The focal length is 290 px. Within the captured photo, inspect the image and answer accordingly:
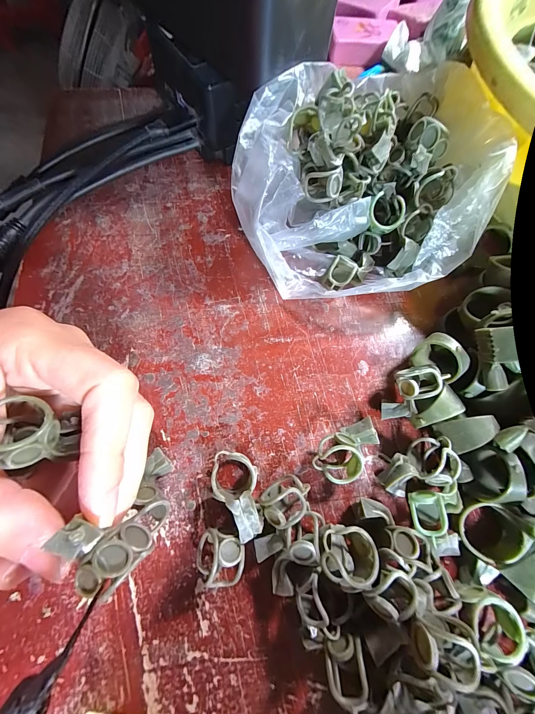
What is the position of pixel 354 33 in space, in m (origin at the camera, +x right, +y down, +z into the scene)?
(0.087, -0.322, 0.286)

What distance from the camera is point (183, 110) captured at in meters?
0.189

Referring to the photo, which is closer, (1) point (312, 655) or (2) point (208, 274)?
(1) point (312, 655)

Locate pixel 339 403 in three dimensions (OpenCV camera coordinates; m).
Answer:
(0.038, 0.025, 0.154)

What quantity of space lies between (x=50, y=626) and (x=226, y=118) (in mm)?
269

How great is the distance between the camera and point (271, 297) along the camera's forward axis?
17.2 cm

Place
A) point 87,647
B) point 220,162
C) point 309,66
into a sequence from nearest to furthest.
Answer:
point 87,647, point 309,66, point 220,162

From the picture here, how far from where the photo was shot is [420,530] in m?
0.121

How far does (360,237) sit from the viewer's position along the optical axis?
17.2 centimetres

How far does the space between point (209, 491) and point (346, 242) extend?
156 millimetres

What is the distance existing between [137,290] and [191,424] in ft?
0.278

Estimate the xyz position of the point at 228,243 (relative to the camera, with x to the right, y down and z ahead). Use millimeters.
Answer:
(-25, -72, 183)

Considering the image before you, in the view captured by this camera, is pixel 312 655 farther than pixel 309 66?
No

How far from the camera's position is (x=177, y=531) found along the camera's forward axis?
0.427 ft

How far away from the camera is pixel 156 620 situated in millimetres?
120

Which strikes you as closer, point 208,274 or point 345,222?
point 345,222

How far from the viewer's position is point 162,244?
0.180 metres

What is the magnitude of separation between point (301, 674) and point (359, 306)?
0.573 feet

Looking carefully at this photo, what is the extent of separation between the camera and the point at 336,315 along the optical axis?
17.0cm

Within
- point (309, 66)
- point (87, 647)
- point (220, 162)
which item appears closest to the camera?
point (87, 647)

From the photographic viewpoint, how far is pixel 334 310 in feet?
0.562

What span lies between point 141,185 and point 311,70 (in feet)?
0.398

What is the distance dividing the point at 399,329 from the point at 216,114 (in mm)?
171
